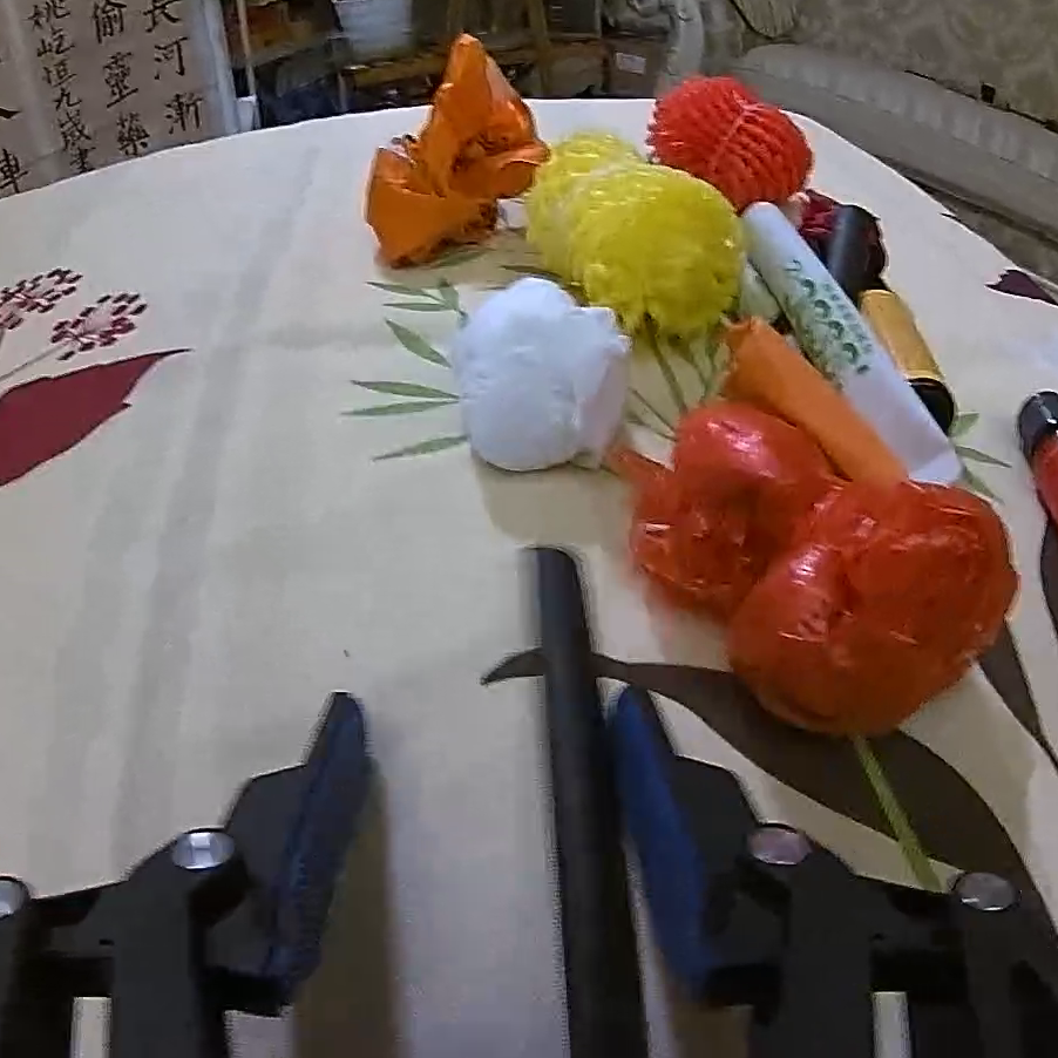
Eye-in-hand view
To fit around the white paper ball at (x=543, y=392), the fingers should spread 1.5 in.
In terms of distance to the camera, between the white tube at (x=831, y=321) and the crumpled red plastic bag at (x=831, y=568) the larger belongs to the white tube.
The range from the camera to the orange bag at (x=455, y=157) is 9.2 in.
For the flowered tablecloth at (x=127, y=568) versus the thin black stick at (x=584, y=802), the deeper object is the flowered tablecloth.
